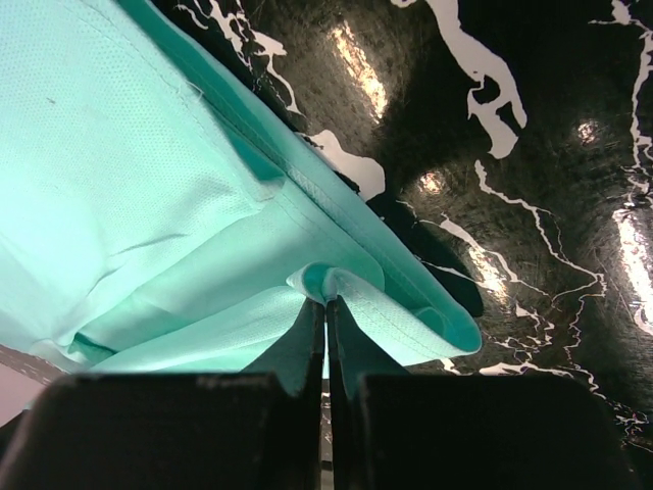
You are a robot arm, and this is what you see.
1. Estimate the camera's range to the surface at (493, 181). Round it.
12 cm
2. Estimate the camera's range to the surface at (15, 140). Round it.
17 cm
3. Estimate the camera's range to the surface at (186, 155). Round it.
14 cm
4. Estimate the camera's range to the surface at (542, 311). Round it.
16 cm
